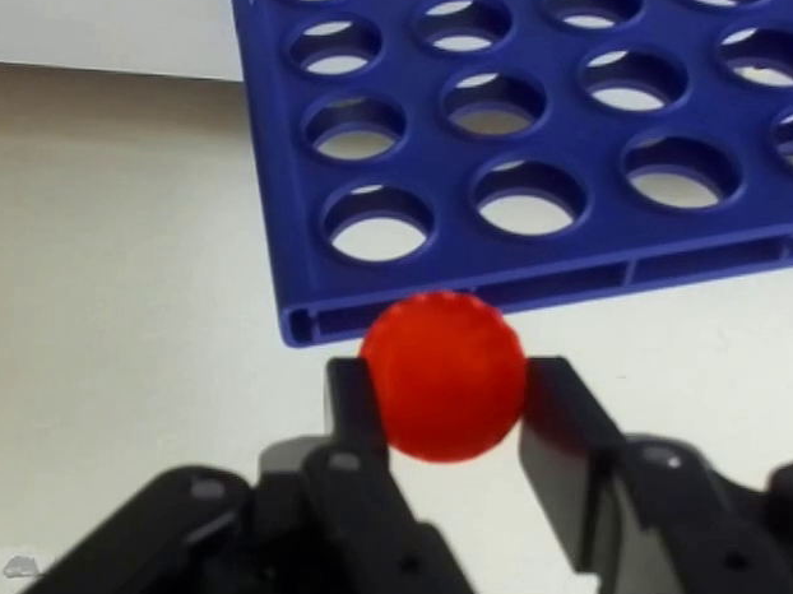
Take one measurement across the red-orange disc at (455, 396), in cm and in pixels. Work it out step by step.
True span ≈ 3.0 cm
Edges: (423, 294), (474, 456)
Apparent span = sqrt((474 - 423)^2 + (456 - 294)^2) = 170 px
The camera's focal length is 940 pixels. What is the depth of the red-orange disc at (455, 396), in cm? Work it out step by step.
Depth = focal length * true span / apparent span = 940 * 3.0 / 170 = 16.6 cm
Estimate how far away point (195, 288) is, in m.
0.42
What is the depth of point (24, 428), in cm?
37.5
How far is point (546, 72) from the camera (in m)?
0.23
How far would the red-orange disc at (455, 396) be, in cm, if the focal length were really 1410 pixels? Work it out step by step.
Depth = focal length * true span / apparent span = 1410 * 3.0 / 170 = 24.9 cm
